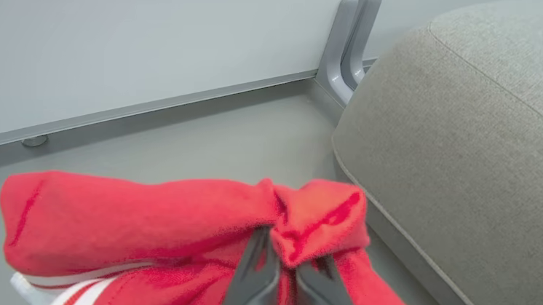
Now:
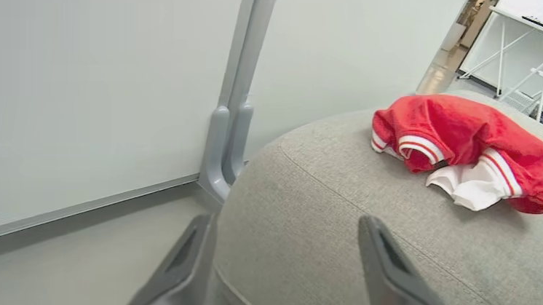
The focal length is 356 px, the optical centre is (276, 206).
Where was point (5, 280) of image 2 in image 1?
[147, 154]
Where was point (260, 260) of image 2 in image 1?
[390, 152]
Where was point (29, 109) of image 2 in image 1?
out of view
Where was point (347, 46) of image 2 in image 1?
out of view
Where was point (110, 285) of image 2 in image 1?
[233, 169]
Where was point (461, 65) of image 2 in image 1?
out of view
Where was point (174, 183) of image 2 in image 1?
[292, 77]
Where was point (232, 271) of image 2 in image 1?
[356, 163]
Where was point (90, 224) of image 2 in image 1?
[214, 113]
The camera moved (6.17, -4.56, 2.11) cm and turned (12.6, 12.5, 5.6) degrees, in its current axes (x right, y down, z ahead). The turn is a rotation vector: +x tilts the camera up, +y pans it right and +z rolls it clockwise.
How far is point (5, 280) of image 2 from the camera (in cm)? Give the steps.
Same point in image 1: (147, 154)
Lens distortion: too large to triangulate
Depth by eye ≈ 52.4 cm
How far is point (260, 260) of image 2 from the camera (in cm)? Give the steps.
Same point in image 1: (390, 152)
Lens distortion: small
Without the rotation = (390, 152) rotated by (-12.6, -12.5, -5.6) degrees = (306, 225)
Parallax in x = 306 - 260 = 46 px
Pixels from centre = 306 - 276 = 30 px
Depth = (focal length × move right - pixels from centre × move ahead) / parallax = (356 × 6.17 - 30 × 2.11) / 46 = (2196.52 - 63.3) / 46 = 2133.22 / 46 = 46.4 cm
